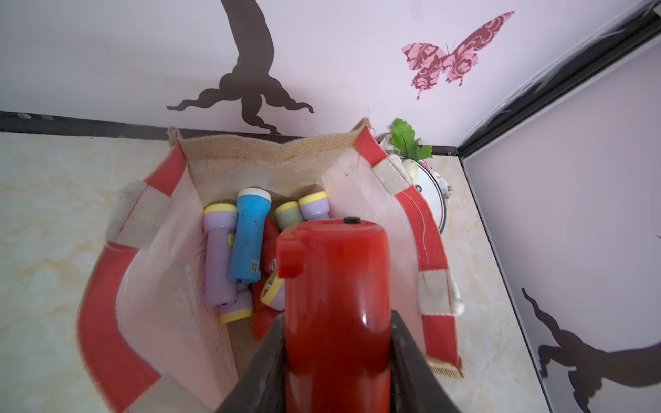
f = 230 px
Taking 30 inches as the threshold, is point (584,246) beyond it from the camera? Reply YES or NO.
NO

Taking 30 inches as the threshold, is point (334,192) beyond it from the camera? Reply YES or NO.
NO

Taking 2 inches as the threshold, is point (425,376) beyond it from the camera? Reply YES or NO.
YES

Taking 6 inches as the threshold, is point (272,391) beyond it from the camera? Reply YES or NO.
NO

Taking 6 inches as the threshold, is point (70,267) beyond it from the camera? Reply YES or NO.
YES

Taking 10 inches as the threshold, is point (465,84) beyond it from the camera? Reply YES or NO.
YES

